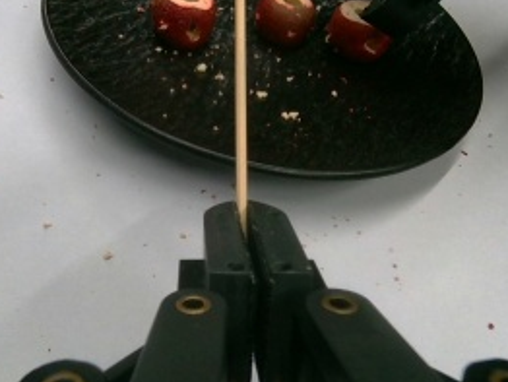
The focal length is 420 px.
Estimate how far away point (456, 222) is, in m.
0.17
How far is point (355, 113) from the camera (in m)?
0.18
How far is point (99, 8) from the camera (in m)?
0.19
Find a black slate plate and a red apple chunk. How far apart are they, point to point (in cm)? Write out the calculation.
Black slate plate: pixel (386, 111), depth ≈ 18.5 cm
Red apple chunk: pixel (181, 6), depth ≈ 18.1 cm
Offset across the image ≈ 10.1 cm
Depth offset = 18.5 − 18.1 = 0.4 cm
Straight-line distance = √(offset across the image² + depth offset²) = √(10.1² + 0.4²) = 10.1 cm
